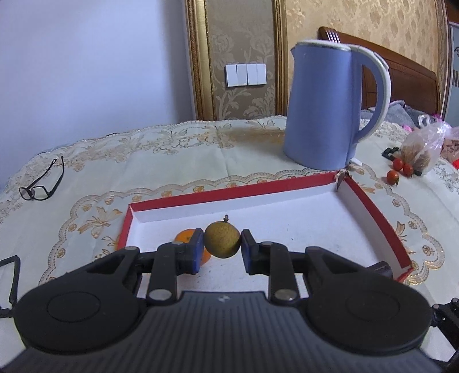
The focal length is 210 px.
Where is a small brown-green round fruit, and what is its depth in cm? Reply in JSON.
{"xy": [222, 238], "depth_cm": 13.4}
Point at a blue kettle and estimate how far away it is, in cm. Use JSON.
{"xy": [322, 134], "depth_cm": 34.0}
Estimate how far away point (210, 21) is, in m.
0.640
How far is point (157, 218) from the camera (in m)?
0.288
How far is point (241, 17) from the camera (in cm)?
65.8
